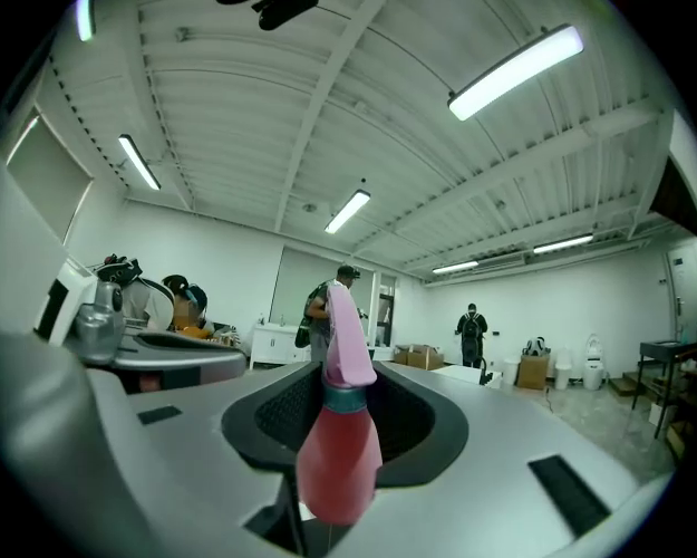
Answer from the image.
**Question:** Judge whether point (389, 128) lies more than 200 cm away from the camera.
**Answer:** Nope.

**Question:** What's the camera depth reading for point (211, 210)? No need to be exact.
**Answer:** Roughly 269 cm.

**Question:** Which is closer to the camera if you compare point (473, 298) and point (224, 319)?
**Answer:** Point (224, 319).

**Question:** How far from point (224, 319) is point (332, 252)? No need to be exact.
**Answer:** Roughly 285 cm.

**Question:** Along the viewing direction, how far away is point (332, 252)? No need to be exact.
**Answer:** Roughly 416 cm.

